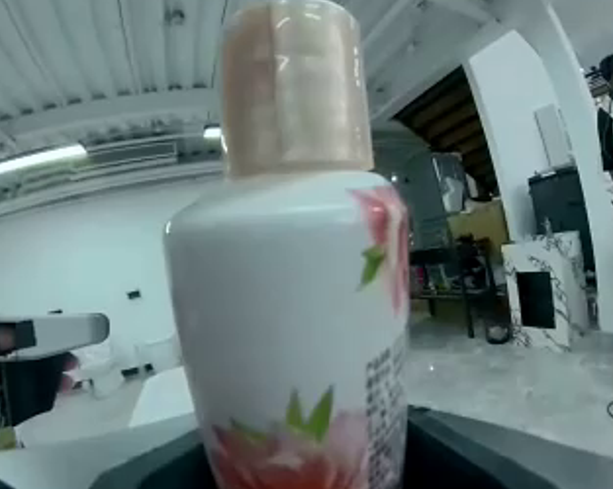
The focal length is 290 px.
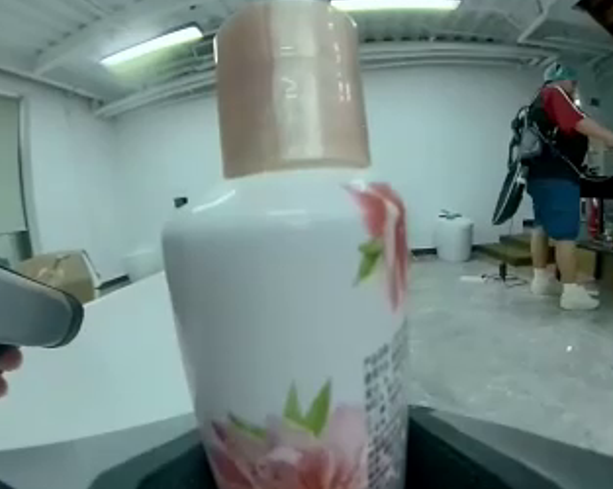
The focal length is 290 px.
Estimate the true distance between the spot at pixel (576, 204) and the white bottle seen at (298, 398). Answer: 2.25 m
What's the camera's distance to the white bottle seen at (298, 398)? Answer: 0.04 m
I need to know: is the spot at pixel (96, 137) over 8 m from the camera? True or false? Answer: false
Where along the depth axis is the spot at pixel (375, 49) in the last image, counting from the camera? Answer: 2.96 m
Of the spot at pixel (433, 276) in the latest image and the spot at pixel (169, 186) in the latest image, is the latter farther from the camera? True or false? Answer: true
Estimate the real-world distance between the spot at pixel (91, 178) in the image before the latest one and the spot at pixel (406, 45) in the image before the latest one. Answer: 3.83 m
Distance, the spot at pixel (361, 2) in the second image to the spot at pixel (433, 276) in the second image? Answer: 2.57 m
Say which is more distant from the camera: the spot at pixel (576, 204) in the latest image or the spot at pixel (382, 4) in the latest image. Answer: the spot at pixel (382, 4) in the latest image
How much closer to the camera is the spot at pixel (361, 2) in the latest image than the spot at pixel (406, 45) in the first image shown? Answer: 0.44 m
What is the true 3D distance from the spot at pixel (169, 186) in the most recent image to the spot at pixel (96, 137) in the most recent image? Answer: 1.30 m
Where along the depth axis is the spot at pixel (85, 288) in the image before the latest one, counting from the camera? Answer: 3.37 m
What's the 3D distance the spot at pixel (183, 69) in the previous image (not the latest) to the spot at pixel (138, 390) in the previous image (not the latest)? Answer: 3.34 m
